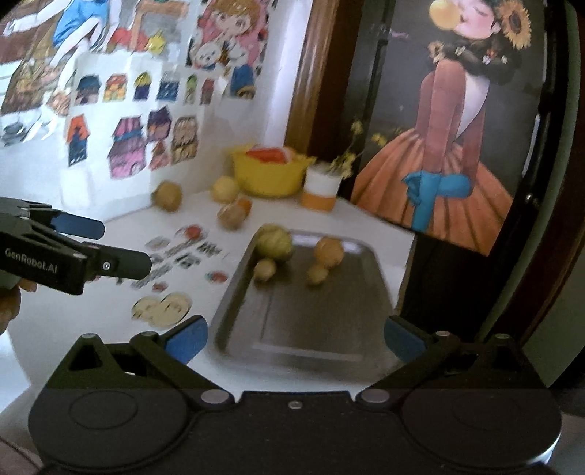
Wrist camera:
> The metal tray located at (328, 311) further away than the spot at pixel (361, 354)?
yes
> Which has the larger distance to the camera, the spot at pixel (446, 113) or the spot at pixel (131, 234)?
the spot at pixel (446, 113)
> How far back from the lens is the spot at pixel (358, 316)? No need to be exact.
roughly 0.32 meters
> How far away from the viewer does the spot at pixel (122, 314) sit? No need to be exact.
roughly 0.26 meters
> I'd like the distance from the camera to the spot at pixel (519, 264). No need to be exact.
roughly 0.80 meters
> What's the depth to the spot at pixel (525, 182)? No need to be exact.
roughly 0.70 meters
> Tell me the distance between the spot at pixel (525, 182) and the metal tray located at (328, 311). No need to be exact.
roughly 0.94 meters
